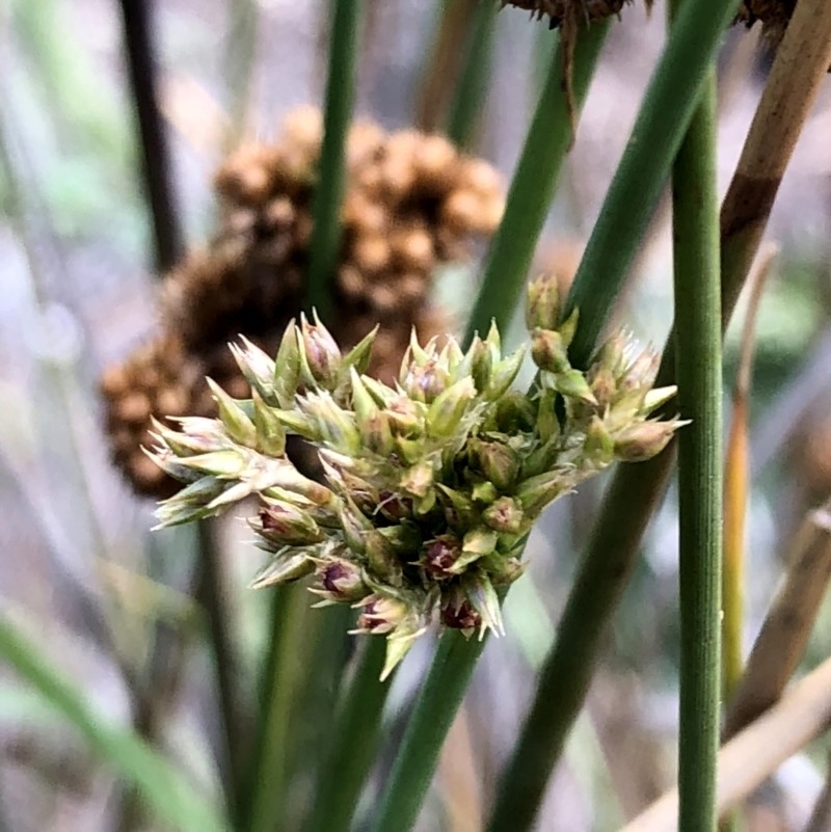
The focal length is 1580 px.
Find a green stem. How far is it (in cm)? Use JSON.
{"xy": [534, 185], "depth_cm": 8.0}
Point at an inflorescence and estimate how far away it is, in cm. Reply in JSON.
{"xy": [413, 464], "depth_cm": 6.8}
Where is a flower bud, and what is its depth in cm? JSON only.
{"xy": [287, 368], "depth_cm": 7.3}
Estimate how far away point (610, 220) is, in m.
0.071
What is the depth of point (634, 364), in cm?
7.2
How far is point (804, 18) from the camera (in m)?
0.072
